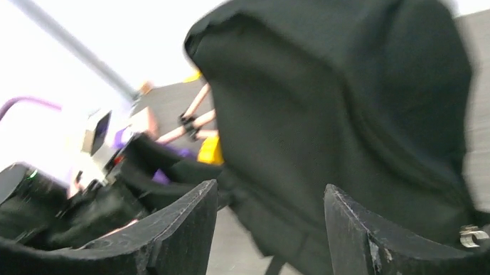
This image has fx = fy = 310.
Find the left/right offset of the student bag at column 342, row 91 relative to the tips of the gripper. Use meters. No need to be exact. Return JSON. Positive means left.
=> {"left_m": -0.04}
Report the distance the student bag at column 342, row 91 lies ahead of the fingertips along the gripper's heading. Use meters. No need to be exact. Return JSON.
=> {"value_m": 0.06}
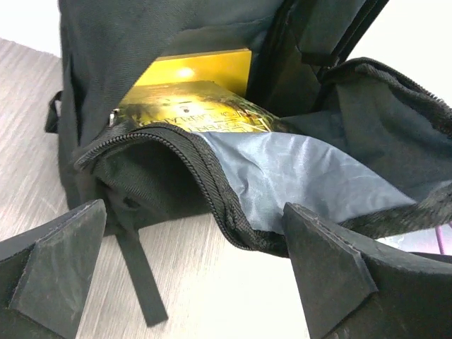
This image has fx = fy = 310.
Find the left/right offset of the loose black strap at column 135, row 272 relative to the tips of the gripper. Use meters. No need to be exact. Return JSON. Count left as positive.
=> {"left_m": 0.07}
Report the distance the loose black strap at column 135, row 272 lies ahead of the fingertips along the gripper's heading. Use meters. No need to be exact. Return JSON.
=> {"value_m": 0.06}
